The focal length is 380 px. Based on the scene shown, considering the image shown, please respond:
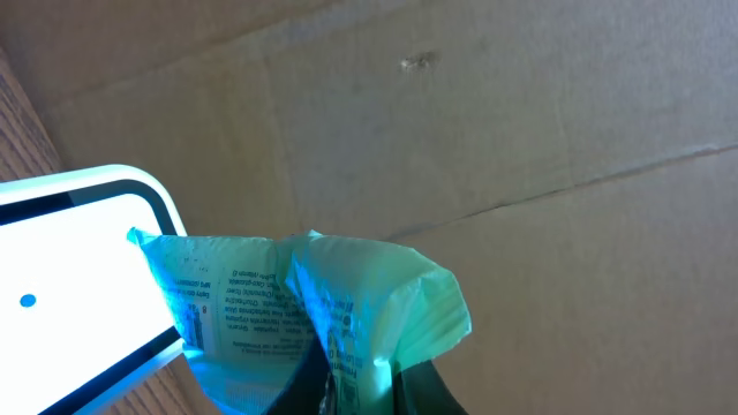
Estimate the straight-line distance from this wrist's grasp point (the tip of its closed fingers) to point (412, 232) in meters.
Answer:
0.151

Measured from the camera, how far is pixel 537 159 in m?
0.226

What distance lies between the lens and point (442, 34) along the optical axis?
214 millimetres

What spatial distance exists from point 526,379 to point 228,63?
0.944 ft

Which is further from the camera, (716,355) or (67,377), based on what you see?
(716,355)

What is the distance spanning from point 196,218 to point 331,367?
209 mm

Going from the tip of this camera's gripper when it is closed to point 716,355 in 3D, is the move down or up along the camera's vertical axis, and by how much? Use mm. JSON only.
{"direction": "down", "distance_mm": 64}

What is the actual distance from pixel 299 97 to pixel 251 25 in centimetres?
4.9

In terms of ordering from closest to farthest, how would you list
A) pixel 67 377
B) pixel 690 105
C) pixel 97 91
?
pixel 67 377 < pixel 690 105 < pixel 97 91

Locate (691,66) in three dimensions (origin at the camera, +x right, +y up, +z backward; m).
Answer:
(0.182, 0.078, -0.206)

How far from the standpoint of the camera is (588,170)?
0.225m

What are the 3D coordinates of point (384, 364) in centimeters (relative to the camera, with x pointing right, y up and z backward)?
(0.3, -2.9, -6.7)

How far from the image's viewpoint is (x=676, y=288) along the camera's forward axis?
0.775ft

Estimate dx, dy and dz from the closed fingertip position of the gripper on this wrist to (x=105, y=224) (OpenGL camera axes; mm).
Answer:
(-101, 28, -49)

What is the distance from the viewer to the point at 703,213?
0.736 ft

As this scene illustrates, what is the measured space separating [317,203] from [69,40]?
0.600ft

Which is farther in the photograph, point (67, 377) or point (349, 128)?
point (349, 128)

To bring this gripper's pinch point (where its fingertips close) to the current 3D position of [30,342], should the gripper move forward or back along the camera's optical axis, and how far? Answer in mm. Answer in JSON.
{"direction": "forward", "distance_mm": 23}

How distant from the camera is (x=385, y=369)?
67mm

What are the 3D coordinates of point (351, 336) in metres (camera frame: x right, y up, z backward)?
(-0.003, -0.024, -0.068)

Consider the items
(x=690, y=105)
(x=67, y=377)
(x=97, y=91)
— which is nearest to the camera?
(x=67, y=377)

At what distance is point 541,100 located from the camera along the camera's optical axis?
0.715 ft

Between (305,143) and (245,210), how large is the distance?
2.38 inches

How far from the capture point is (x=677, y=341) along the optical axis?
0.802 ft

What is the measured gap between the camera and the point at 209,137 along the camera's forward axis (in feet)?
0.778

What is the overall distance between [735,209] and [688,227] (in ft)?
0.085
